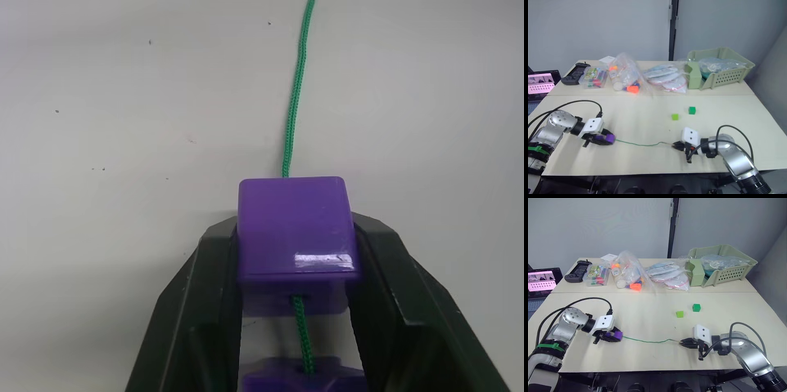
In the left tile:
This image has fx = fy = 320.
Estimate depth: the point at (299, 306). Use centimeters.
~8.5cm.
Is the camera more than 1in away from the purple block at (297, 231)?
Yes.
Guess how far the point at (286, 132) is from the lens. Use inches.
~4.7in.
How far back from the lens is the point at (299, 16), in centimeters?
~13.5cm.
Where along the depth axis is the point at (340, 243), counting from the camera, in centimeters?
~7.6cm.
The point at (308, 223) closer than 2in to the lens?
No.
